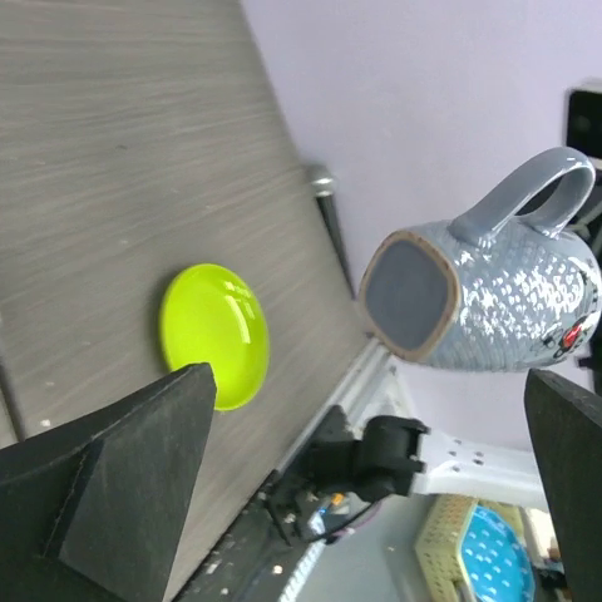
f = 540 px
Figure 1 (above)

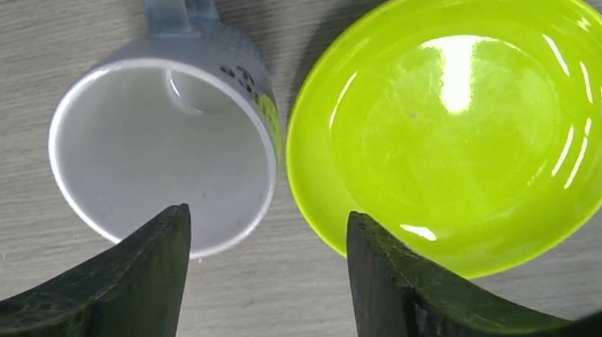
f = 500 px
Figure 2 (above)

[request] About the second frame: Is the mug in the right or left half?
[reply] left
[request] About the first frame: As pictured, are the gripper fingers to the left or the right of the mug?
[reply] left
